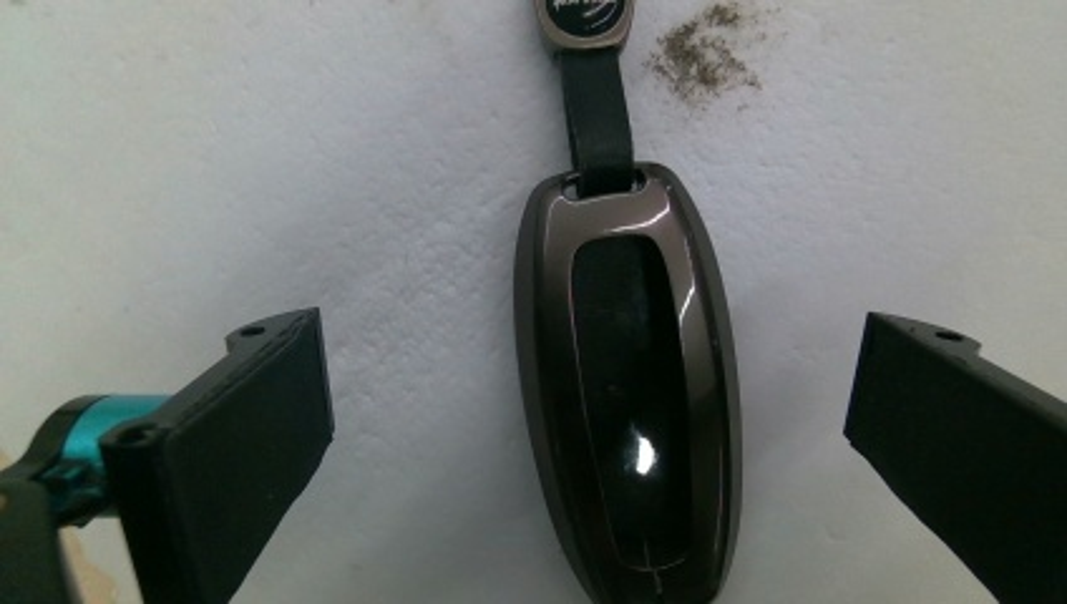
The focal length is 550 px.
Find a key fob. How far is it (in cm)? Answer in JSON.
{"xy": [627, 368], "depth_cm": 10.6}
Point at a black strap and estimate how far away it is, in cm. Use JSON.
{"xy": [595, 94], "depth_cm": 11.0}
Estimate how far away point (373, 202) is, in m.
0.121
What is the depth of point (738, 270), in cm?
11.9
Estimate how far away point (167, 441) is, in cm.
5.5
